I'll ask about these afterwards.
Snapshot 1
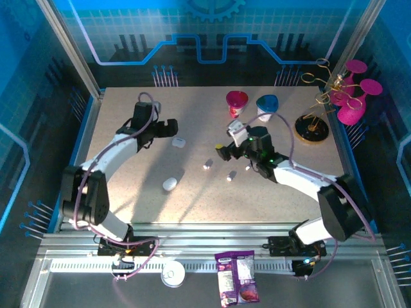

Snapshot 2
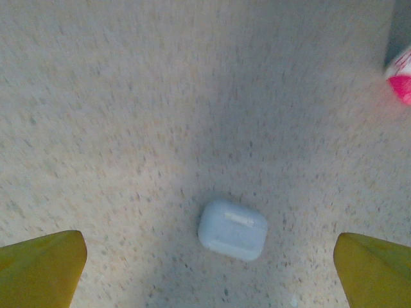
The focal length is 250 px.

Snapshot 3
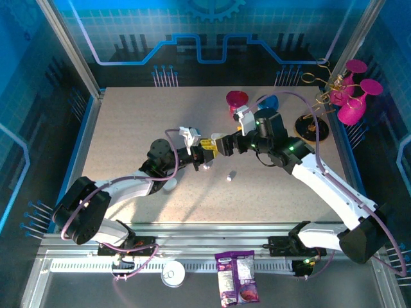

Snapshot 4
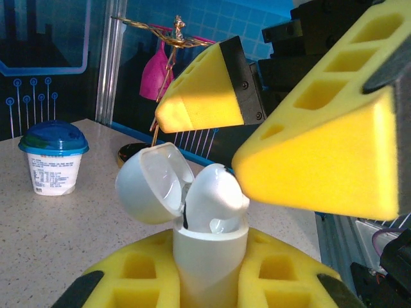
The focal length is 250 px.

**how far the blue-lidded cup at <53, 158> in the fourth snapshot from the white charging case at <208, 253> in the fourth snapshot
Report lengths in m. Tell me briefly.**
Somewhere around 0.411 m.

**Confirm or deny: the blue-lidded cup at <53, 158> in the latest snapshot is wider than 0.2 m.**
no

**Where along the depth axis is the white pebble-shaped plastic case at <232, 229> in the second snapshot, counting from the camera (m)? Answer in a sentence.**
Its depth is about 0.212 m.

